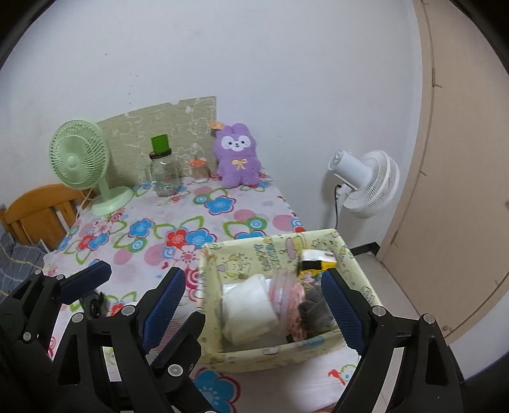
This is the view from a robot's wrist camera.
If you trim the photo inward from its right edge, which gets cut off first, the white fan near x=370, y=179 or the purple plush toy?
A: the white fan
B: the purple plush toy
A

Scanning the picture right to left like Arabic text, which would you reach first, the white fan or the purple plush toy?
A: the white fan
B: the purple plush toy
A

